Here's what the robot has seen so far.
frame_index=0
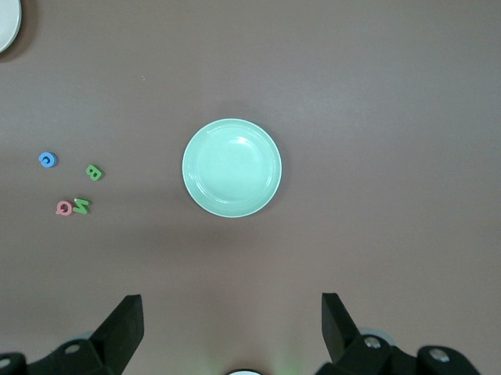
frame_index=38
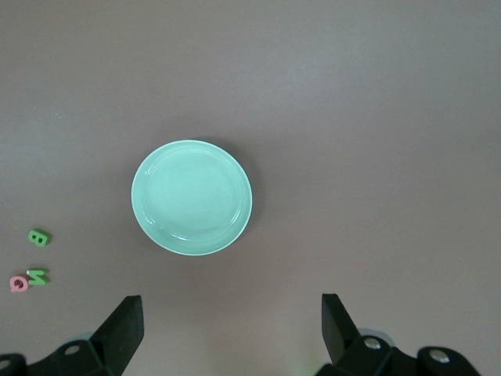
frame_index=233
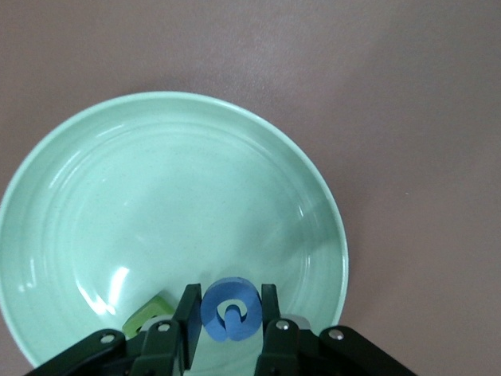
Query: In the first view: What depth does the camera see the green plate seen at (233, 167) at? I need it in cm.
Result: 62.6 cm.
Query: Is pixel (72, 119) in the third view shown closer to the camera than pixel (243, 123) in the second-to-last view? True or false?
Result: True.
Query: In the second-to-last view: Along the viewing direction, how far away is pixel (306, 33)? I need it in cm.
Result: 45.6 cm.
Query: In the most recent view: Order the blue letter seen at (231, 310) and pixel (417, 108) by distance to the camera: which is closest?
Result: The blue letter seen at (231, 310).
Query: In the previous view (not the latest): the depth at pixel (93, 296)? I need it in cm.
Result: 57.0 cm.
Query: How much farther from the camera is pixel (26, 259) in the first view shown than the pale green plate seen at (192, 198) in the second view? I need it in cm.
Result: 15.3 cm.
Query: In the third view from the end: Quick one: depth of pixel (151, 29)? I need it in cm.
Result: 59.1 cm.
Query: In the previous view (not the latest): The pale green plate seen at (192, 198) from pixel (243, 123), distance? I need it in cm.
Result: 15.1 cm.
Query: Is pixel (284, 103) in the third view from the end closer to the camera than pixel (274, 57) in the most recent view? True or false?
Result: False.
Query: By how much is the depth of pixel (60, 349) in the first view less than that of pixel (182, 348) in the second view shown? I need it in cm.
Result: 49.8 cm.
